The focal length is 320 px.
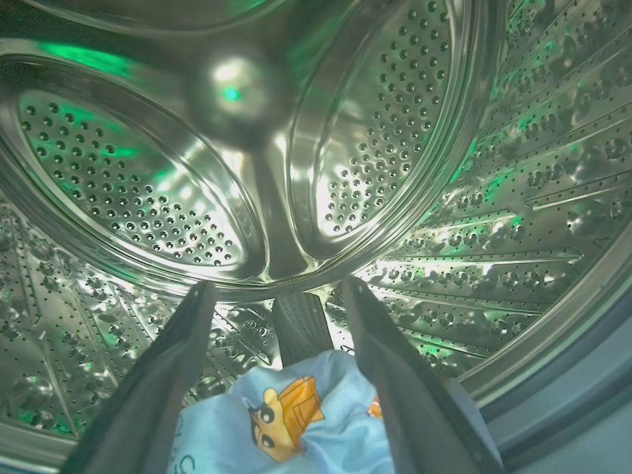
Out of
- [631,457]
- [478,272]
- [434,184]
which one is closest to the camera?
[631,457]

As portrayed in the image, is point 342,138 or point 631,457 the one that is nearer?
point 631,457

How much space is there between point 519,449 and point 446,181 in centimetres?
27.5

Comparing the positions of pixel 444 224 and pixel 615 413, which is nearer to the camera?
pixel 615 413

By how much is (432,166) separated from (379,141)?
0.066 m

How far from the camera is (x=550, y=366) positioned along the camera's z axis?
15.6 cm

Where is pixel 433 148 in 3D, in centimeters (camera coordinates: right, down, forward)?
(12.9, -9.8, 36.6)

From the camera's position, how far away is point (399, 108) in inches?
13.63

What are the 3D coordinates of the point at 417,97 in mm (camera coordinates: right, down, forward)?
(106, -146, 342)

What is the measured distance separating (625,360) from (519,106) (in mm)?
239

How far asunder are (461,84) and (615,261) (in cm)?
24.6

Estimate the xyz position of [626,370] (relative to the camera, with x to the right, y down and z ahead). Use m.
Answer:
(0.120, 0.052, 0.131)

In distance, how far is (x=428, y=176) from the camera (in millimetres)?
374

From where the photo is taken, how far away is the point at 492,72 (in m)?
0.312

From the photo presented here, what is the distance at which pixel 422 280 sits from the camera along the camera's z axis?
1.125ft

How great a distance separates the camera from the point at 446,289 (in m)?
0.316

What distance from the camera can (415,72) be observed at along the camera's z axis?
32.7cm

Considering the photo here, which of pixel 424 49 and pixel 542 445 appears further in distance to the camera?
pixel 424 49

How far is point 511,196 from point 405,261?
0.123 meters

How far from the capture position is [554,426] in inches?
5.61

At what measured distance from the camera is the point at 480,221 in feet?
1.049

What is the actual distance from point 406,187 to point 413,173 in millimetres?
18

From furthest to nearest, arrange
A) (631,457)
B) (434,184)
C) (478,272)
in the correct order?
(434,184)
(478,272)
(631,457)
